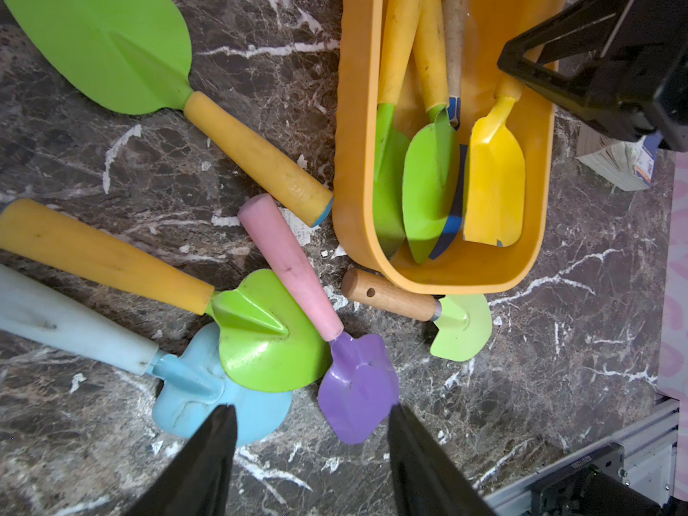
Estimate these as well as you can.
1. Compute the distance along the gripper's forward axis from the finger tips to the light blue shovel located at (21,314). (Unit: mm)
About 49 millimetres
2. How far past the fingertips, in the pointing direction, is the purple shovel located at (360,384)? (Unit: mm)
About 88 millimetres
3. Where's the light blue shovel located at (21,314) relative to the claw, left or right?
Left
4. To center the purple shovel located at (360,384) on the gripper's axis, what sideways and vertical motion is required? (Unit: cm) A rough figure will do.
Right: 4 centimetres; down: 9 centimetres
